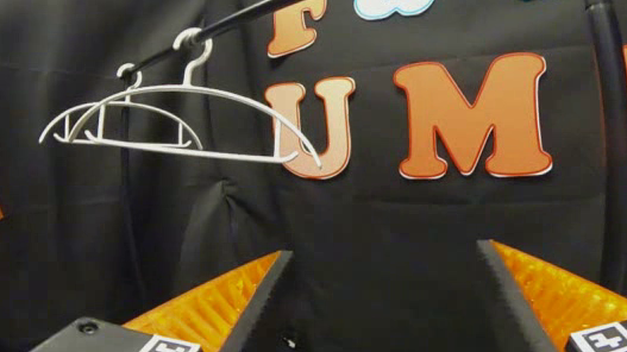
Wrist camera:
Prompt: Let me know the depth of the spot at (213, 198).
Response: 4.5 ft

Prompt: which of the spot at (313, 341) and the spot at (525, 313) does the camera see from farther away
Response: the spot at (313, 341)

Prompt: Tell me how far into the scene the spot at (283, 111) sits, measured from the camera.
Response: 3.9 ft

